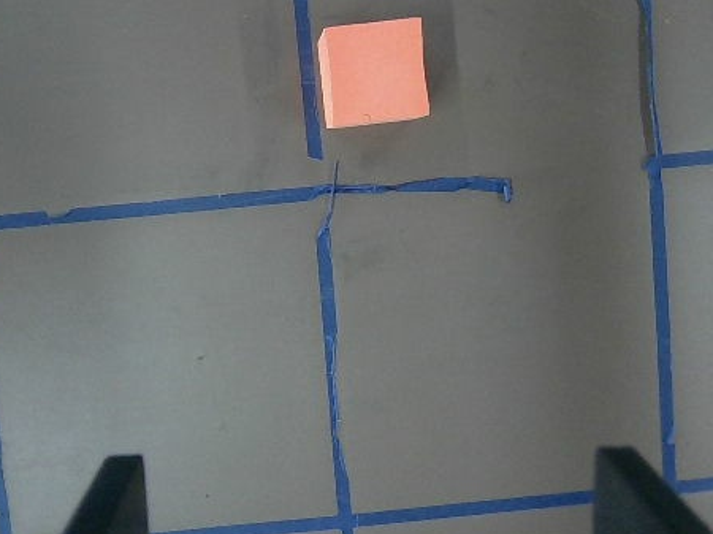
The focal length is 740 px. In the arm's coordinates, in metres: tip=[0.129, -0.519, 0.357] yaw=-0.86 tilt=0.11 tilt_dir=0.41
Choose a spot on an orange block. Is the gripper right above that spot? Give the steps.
Orange block: pixel (373, 62)
Where the gripper would land: (317, 284)
Gap right in the image ≈ 0.037 m
Gap up in the image ≈ 0.144 m
Image right, in the arm's axes = (cos(yaw), sin(yaw)) = (cos(-0.86), sin(-0.86)) = (0.652, -0.758)
Image up, in the arm's axes = (-sin(yaw), cos(yaw)) = (0.758, 0.652)
Move = gap right * image right + gap up * image up = 0.037 * (0.652, -0.758) + 0.144 * (0.758, 0.652) = (0.133, 0.066) m
New position = tip + move = (0.129, -0.519) + (0.133, 0.066) = (0.262, -0.453) m
Distance to move = sqrt(0.133^2 + 0.066^2) = 0.148 m
Lined up (within 0.02 m)? 0.148 >= 0.02, so no
